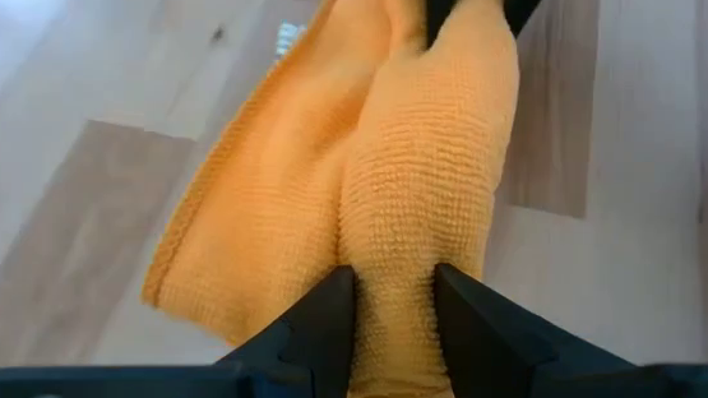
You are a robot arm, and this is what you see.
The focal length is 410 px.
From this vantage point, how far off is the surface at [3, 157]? 15.0 centimeters
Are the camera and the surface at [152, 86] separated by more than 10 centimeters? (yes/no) yes
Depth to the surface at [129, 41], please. 16.9 centimeters
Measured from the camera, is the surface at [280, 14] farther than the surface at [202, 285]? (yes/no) yes
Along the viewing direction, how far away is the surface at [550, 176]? 12.8 centimeters
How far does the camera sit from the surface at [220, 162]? 12.9 centimeters
